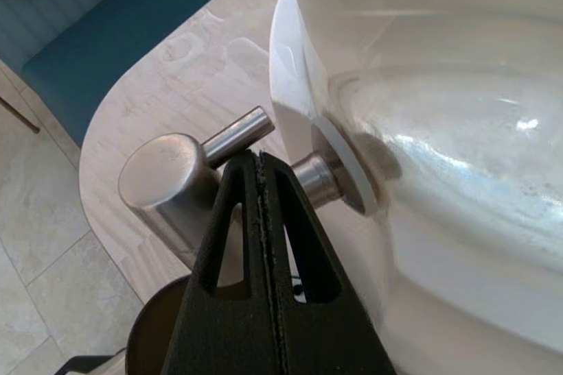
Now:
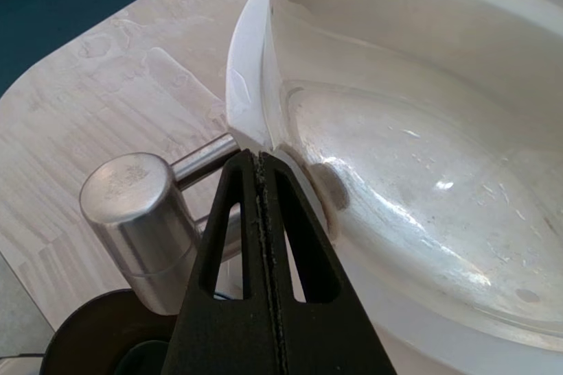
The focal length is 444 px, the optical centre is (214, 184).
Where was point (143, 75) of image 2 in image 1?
[224, 69]
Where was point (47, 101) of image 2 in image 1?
[137, 106]
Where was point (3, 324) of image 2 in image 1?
[126, 318]
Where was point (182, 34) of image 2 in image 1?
[260, 24]
